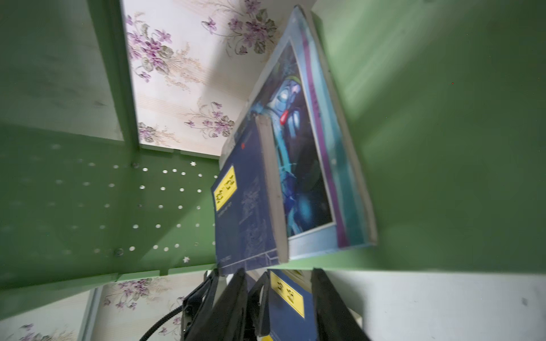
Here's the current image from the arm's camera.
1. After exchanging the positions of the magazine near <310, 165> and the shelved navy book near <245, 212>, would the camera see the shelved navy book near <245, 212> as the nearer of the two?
Yes.
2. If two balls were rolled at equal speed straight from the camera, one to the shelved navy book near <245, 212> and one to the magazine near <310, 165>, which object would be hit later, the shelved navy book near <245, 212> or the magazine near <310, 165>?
The shelved navy book.
